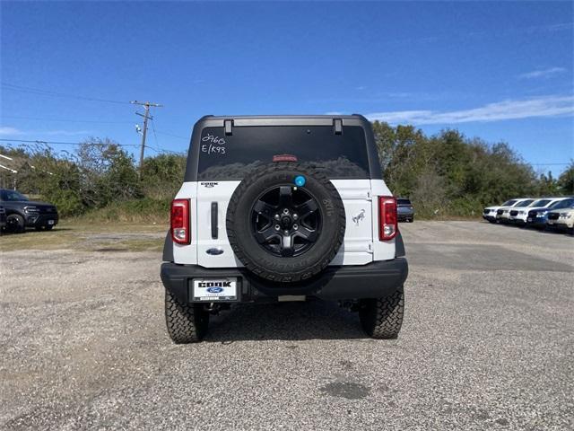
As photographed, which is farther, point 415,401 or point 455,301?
point 455,301

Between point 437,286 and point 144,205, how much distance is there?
877 inches

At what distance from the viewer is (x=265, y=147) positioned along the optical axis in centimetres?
427

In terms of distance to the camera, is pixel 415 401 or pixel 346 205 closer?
pixel 415 401

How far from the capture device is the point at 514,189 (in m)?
38.5

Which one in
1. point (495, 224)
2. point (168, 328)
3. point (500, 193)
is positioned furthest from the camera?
point (500, 193)

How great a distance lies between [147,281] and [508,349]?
5.51 metres

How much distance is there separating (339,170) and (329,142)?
12.2 inches

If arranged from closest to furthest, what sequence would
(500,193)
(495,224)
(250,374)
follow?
1. (250,374)
2. (495,224)
3. (500,193)

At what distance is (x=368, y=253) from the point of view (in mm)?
3957

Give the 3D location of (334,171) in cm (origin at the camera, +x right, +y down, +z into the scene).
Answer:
(42, -39, 413)

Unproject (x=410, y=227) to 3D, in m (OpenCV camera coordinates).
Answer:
(6.52, 0.64, 24.72)

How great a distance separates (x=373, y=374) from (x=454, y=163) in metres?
42.6

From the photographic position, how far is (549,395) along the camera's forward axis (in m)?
3.31

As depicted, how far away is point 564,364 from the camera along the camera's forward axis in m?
3.93

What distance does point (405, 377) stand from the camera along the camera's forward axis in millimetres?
3629

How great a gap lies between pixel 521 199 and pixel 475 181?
39.2ft

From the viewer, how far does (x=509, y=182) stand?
38.4 metres

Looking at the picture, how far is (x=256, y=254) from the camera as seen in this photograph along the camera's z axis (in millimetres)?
3598

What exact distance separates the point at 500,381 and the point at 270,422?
185 centimetres

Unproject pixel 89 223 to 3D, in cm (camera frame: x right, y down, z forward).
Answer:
(-1067, 41, 2523)

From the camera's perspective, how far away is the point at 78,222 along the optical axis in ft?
83.7

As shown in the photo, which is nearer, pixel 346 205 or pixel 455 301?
pixel 346 205
